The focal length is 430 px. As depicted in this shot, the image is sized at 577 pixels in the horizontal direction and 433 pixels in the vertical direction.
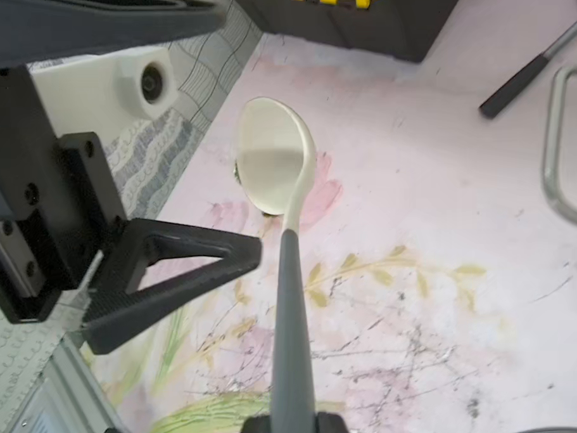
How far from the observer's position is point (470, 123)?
0.47 metres

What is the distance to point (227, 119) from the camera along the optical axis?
2.302 ft

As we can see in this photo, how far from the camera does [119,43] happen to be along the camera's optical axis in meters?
0.13

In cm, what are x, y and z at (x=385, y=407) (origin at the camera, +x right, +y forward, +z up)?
(9.1, 40.8, -16.6)

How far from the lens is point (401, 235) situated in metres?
0.46

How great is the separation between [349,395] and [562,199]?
0.922 feet

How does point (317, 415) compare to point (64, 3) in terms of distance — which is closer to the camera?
point (317, 415)

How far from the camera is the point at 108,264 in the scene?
20.0cm

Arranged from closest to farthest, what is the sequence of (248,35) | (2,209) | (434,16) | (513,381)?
(2,209), (513,381), (434,16), (248,35)

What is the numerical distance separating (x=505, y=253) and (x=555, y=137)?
18.7 cm

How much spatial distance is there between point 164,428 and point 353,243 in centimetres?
31.5

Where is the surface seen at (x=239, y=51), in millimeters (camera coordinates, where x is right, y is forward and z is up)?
(-90, 770, 285)

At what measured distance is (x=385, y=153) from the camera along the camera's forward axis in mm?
510

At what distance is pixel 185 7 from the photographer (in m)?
0.13

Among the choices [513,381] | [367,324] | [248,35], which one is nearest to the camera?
[513,381]

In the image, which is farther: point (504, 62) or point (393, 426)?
point (504, 62)

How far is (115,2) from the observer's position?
5.69 inches

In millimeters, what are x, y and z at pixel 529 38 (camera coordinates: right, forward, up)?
(268, 464, 185)

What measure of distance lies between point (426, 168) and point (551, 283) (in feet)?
0.54

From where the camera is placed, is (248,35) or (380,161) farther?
(248,35)

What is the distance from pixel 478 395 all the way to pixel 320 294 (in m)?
0.18

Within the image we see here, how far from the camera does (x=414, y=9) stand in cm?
46.3

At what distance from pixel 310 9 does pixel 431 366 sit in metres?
0.42
